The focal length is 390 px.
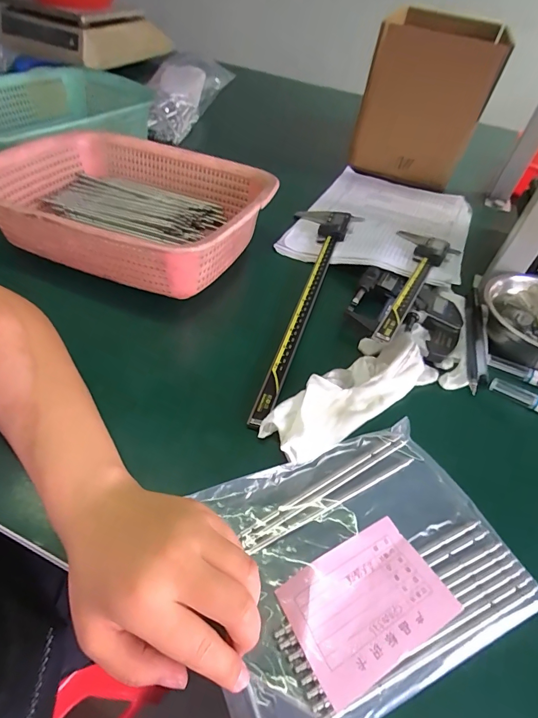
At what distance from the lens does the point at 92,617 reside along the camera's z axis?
0.598ft

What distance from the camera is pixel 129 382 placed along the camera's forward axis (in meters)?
0.333

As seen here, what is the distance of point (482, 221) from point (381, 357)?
1.318 ft

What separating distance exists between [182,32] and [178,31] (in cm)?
1.6

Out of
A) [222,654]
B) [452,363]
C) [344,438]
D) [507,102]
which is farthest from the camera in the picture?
[507,102]

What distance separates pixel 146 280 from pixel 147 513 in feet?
0.786

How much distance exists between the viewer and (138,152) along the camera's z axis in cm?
49.9

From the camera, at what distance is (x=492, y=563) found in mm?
252

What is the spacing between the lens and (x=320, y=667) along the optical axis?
0.199 m

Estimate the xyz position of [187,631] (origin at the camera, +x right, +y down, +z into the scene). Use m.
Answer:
(-0.038, 0.127, 0.171)

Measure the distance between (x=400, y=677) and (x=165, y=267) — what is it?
13.25 inches

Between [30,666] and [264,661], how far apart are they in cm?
19.9

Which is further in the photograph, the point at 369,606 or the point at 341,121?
the point at 341,121

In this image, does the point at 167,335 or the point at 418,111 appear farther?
the point at 418,111

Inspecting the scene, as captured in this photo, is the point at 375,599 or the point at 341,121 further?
the point at 341,121

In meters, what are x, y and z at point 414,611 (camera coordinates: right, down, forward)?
(0.086, 0.150, 0.223)

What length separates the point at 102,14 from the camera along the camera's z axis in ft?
2.514

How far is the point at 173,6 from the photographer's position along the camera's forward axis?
4.687 feet

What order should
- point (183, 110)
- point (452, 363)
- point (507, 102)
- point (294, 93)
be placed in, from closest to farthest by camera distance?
point (452, 363) < point (183, 110) < point (507, 102) < point (294, 93)

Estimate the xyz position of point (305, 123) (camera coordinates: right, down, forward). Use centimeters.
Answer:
(8.8, -57.6, 100.9)

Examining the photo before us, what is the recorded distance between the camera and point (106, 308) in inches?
15.40

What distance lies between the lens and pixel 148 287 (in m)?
0.388

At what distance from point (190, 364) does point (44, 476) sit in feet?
0.557
